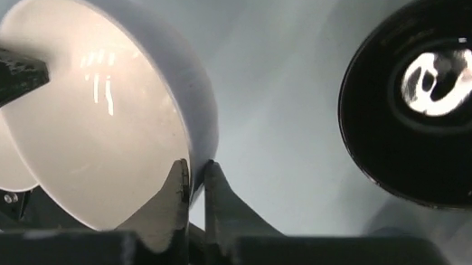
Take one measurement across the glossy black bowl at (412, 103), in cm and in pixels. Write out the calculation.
Actual size ≈ 10.2 cm
Edge pixels: (412, 3), (412, 200)
Size in pixels = 200 - 3 = 197 px
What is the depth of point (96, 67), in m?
0.190
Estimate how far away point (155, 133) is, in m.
0.190
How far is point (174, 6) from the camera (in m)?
0.259
